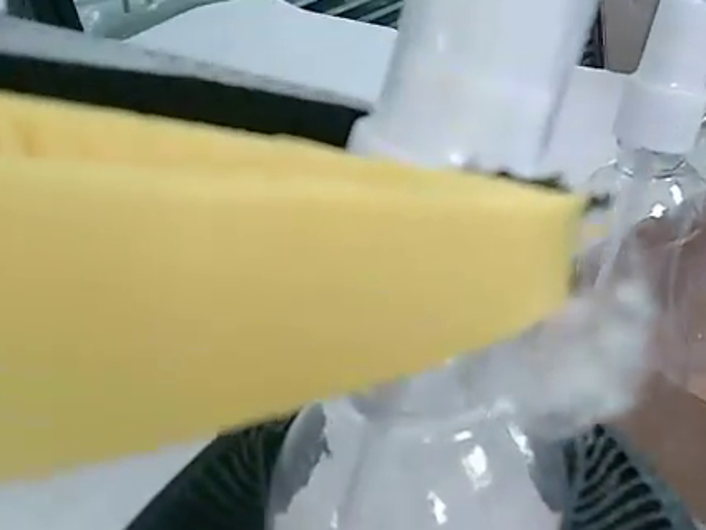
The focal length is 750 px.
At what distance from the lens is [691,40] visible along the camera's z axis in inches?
7.39

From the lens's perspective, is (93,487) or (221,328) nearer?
(221,328)

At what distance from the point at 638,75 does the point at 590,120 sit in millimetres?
300

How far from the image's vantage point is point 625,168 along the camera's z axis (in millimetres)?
214

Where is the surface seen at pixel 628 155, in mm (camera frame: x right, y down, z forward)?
(79, -32, 210)

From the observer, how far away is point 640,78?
0.20 metres

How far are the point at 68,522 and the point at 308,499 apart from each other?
21.6 cm

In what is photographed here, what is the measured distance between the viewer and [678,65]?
0.626 ft

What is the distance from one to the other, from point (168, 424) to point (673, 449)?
227 millimetres

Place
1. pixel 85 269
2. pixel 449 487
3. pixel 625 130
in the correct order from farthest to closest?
pixel 625 130, pixel 449 487, pixel 85 269

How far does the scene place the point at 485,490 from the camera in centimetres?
10.1

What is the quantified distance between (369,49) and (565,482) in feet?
1.97

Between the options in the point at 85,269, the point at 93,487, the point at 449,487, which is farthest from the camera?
the point at 93,487

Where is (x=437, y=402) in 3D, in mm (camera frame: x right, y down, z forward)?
(11, 19, 100)

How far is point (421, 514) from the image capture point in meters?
0.10

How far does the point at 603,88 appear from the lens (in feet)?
1.71

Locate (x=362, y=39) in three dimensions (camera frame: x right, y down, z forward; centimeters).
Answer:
(1.0, -20.4, 68.8)

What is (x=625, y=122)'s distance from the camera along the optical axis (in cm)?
20.5

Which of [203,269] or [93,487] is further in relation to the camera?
[93,487]

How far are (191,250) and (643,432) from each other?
0.760 feet

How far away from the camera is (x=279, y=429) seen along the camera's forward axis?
113 mm

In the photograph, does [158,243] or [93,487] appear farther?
[93,487]

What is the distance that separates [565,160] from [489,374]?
0.38m
